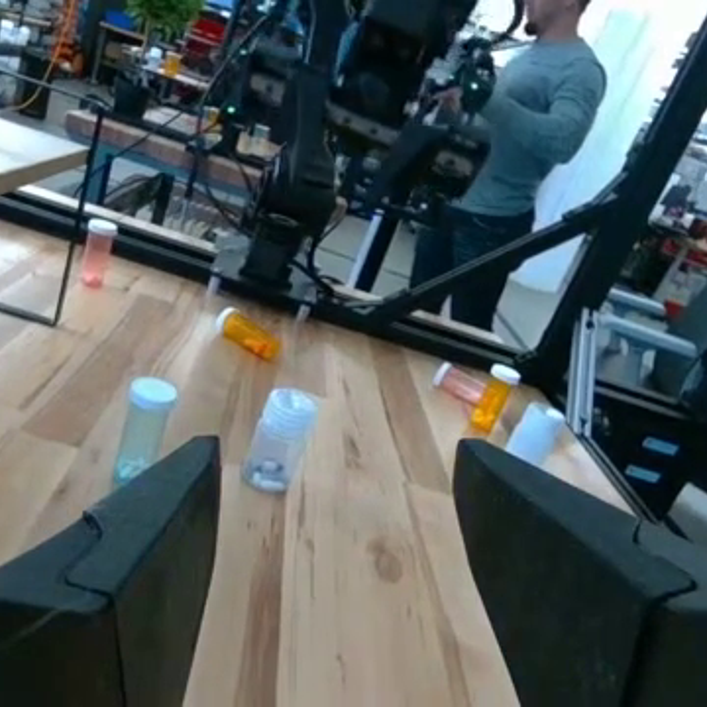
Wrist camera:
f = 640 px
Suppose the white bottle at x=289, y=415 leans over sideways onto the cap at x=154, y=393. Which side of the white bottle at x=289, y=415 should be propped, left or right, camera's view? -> left
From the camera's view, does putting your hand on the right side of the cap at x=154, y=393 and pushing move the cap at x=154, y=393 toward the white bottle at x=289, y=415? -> no
